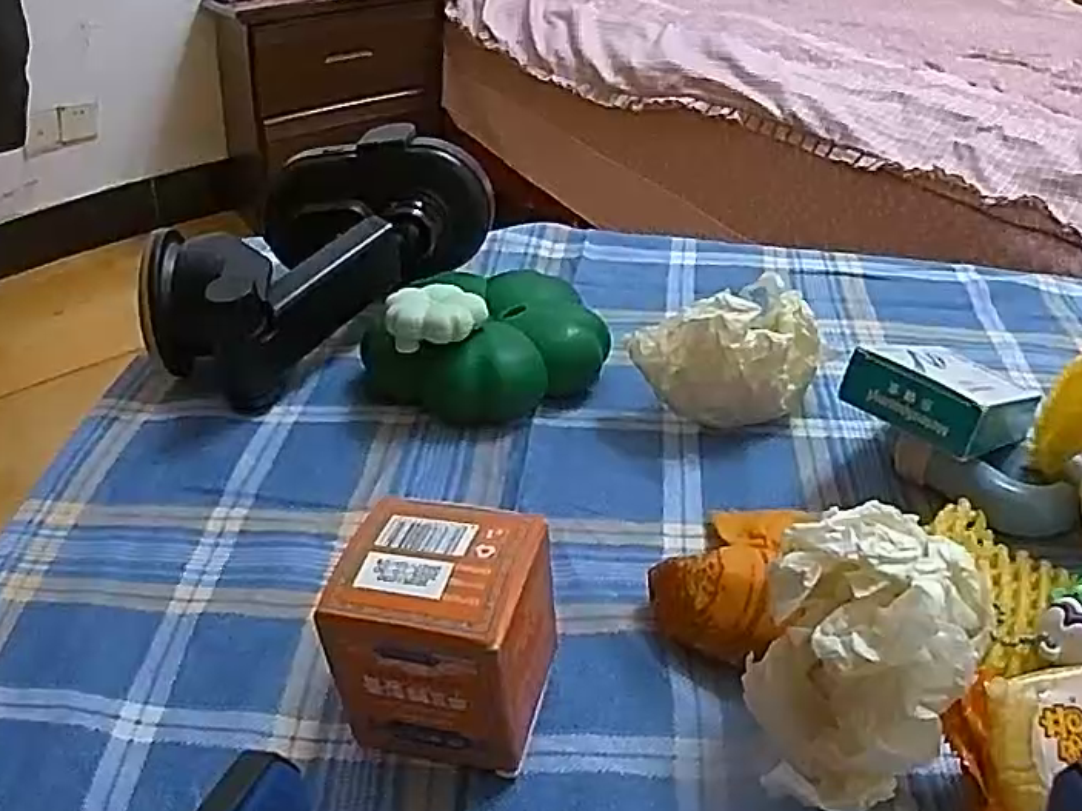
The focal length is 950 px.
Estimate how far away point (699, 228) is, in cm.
129.2
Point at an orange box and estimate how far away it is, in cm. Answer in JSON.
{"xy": [436, 636], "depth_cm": 19.5}
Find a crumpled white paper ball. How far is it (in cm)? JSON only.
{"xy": [873, 648], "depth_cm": 18.9}
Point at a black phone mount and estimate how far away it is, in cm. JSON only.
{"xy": [302, 282], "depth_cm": 33.6}
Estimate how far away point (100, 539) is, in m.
0.28
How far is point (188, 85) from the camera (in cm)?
172.9
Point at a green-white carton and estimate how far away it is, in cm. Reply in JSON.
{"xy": [931, 394], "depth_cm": 29.3}
